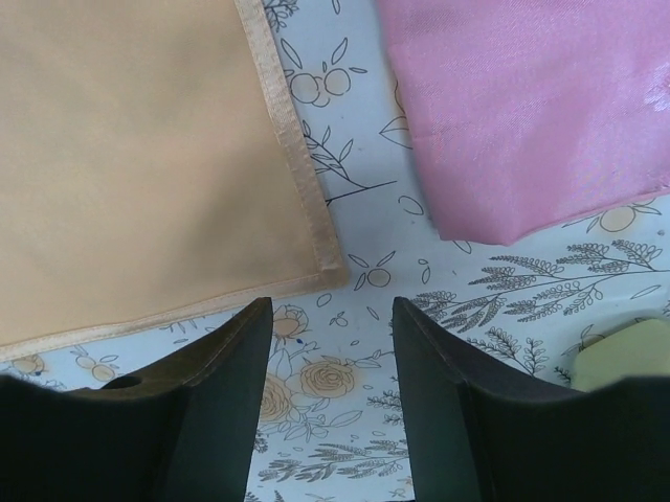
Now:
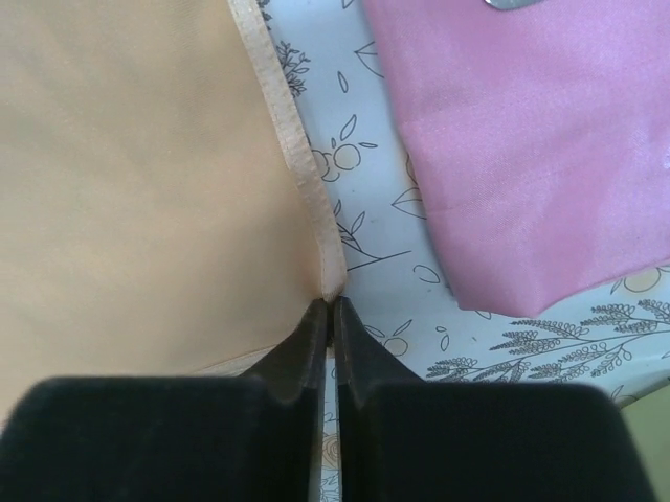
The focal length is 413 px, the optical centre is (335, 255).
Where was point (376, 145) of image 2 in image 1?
[366, 71]
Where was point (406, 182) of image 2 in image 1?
[394, 110]
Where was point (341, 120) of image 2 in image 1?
[333, 43]
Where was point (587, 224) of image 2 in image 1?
[566, 156]
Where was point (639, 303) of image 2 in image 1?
[613, 243]
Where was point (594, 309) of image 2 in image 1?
[569, 247]
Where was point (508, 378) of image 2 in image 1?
[484, 313]
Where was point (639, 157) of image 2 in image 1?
[620, 90]
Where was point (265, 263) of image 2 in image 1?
[255, 188]
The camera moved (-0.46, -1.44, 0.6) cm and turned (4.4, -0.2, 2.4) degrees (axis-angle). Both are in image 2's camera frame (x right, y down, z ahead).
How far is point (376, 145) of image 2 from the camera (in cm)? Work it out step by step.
In image 1: (366, 71)
Lens distortion: small
With the camera's turn undone = (366, 71) rotated by (-4.4, 0.2, -2.4) degrees = (360, 107)
Shift in y = 107 - 145 = -38 px
Pixels from centre = 107 - 255 = -148 px
Depth = (focal length · move down - pixels from centre · move ahead) / shift = (413 · (-1.44) - (-148) · 0.6) / (-38) = (-594.72 - (-88.8)) / (-38) = -505.92 / (-38) = 13.3 cm
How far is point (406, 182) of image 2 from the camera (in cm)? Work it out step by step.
In image 1: (394, 110)
Lens distortion: small
With the camera's turn undone = (394, 110) rotated by (-4.4, 0.2, -2.4) degrees = (389, 142)
Shift in y = 142 - 182 = -40 px
Pixels from centre = 142 - 255 = -113 px
Depth = (focal length · move down - pixels from centre · move ahead) / shift = (413 · (-1.44) - (-113) · 0.6) / (-40) = (-594.72 - (-67.8)) / (-40) = -526.92 / (-40) = 13.2 cm
